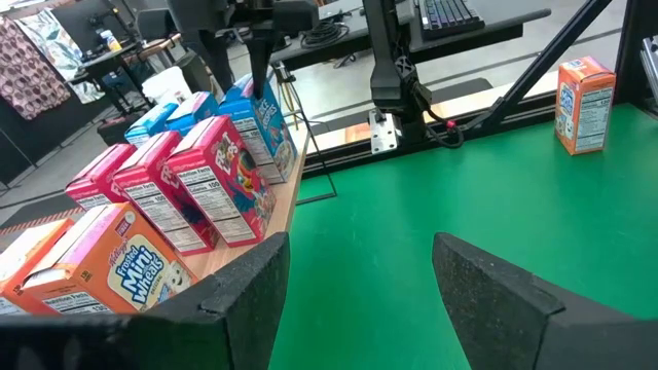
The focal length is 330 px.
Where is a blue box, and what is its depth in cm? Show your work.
Pixel: (257, 117)
Opposite edges: (234, 84), (291, 169)
Span in pixels = √((291 - 234)² + (169 - 84)²) = 102 px
Actual span ≈ 12.9 cm
Distance = focal length · actual span / span in pixels = 330 · 12.9 / 102 = 41.7 cm
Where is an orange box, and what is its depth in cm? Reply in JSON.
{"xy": [110, 270], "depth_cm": 23.3}
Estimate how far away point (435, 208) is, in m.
0.52
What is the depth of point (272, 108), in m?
0.43
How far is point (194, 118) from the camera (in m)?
0.39
